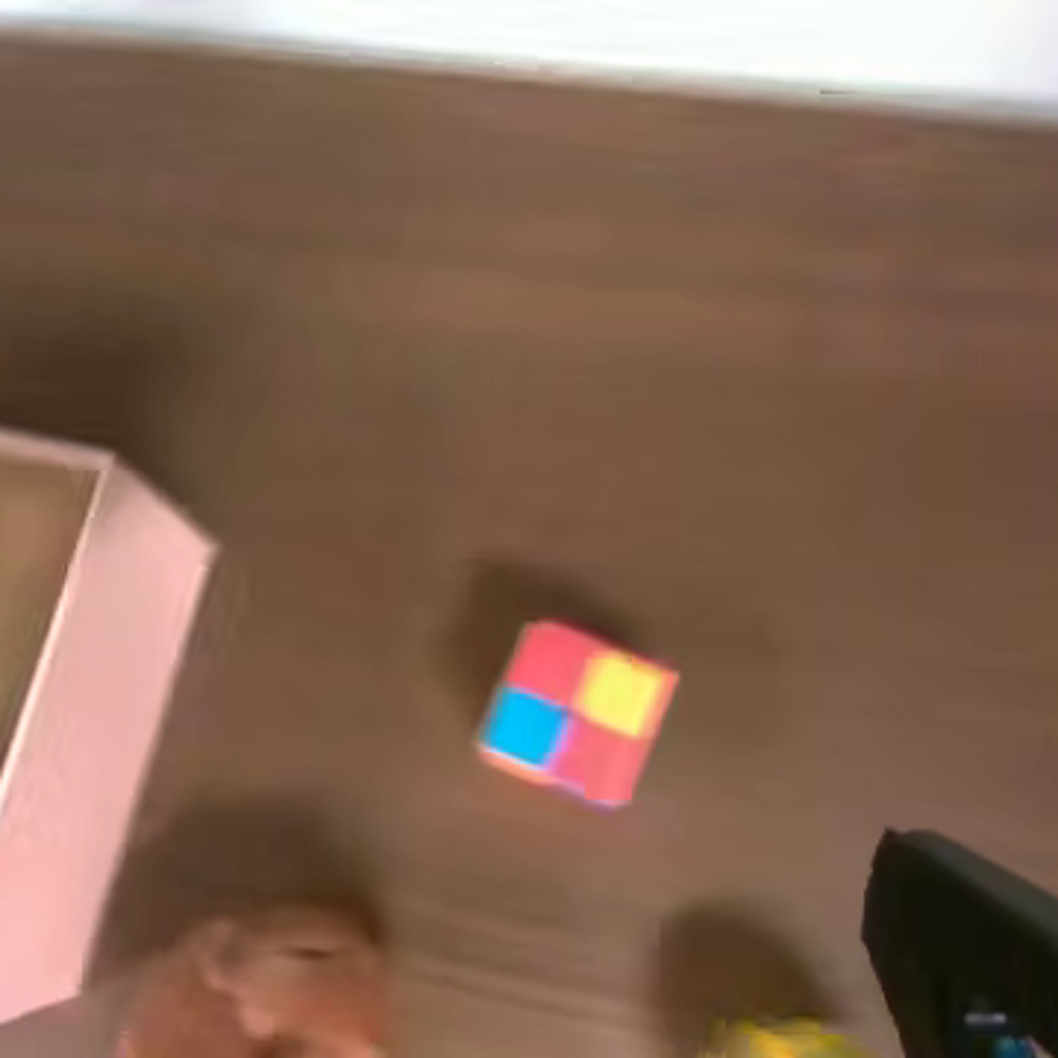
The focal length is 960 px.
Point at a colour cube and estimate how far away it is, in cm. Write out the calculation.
Location: (577, 706)
Opposite edges: (502, 684), (651, 746)
Apparent size = sqrt((651 - 502)^2 + (746 - 684)^2) = 161 px
Physical size ≈ 5.4 cm
Depth = focal length * physical size / apparent size = 960 * 5.4 / 161 = 32.2 cm
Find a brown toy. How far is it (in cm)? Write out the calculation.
Location: (263, 988)
Opposite edges: (136, 983), (383, 983)
Apparent size = 383 - 136 = 247 px
Physical size ≈ 8.3 cm
Depth = focal length * physical size / apparent size = 960 * 8.3 / 247 = 32.3 cm
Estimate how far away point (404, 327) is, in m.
0.427
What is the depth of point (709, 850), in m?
0.352
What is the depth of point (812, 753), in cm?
35.8
